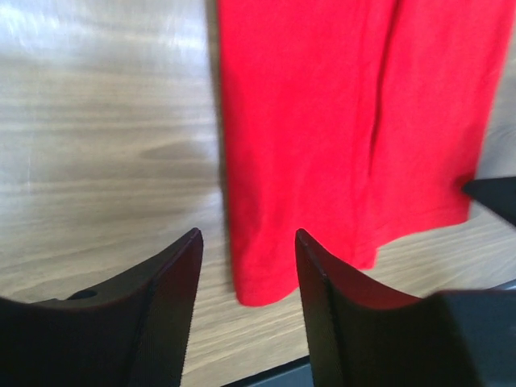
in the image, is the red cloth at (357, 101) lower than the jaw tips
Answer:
No.
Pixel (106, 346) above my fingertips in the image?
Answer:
No.
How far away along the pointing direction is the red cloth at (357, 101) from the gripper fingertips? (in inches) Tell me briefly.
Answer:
Approx. 3.6 inches.
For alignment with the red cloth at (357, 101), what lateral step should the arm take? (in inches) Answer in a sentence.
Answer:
My estimate is 2.7 inches to the right.
